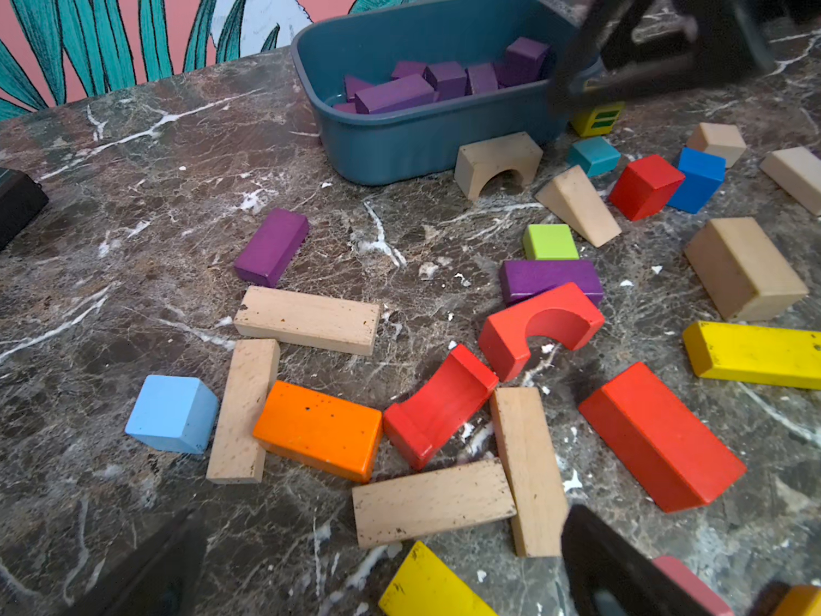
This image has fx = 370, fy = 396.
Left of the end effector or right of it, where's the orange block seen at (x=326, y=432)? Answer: left
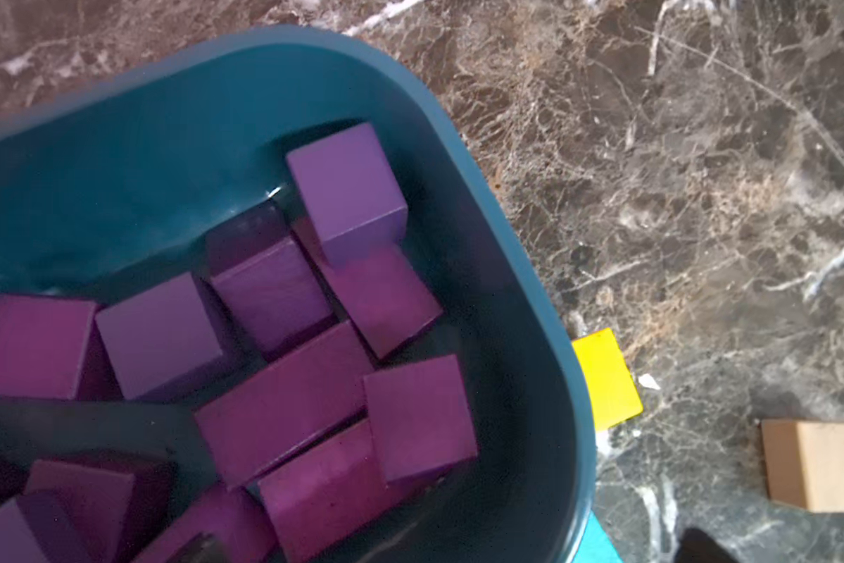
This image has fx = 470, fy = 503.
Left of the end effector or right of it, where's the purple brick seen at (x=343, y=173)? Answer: left
